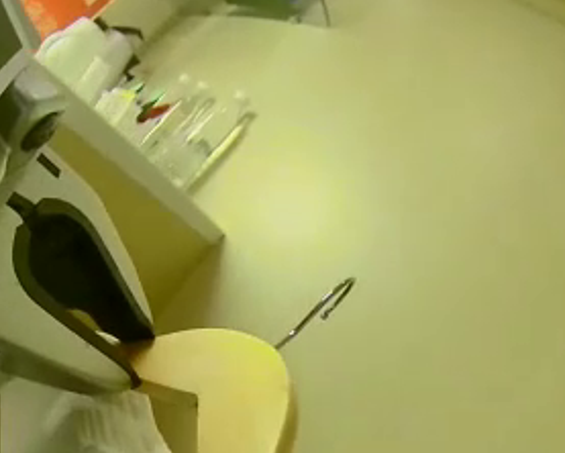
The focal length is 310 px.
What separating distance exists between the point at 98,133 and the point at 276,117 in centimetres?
36.9

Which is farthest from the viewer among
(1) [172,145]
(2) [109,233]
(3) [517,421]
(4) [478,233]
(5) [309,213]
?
(1) [172,145]

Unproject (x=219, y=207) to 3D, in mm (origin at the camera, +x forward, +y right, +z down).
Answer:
(537, -108, -36)

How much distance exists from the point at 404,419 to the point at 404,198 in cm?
29.6

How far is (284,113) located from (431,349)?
1.532 feet

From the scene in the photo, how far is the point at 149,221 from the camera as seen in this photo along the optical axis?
0.383m

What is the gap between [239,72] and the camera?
2.281 ft

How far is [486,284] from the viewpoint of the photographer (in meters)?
0.362

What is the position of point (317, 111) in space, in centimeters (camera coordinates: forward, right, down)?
(57.0, 6.3, -20.8)

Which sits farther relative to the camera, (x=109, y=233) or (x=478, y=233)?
(x=478, y=233)

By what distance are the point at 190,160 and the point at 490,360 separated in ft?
1.839

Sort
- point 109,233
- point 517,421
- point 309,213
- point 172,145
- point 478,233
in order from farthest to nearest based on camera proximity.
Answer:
point 172,145 → point 309,213 → point 478,233 → point 517,421 → point 109,233

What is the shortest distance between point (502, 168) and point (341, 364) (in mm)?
367

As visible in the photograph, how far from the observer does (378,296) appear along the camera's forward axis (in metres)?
0.392

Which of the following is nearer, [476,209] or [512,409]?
[512,409]

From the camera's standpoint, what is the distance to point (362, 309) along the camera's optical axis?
39.1 centimetres

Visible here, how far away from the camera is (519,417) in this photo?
278mm

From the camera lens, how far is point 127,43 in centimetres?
68.2

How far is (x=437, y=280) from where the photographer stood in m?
0.382

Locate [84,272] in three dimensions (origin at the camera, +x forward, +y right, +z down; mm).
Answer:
(136, -99, 19)

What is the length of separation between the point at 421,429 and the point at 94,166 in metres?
0.471

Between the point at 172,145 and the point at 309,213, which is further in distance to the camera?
the point at 172,145

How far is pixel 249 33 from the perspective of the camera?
2.500 feet
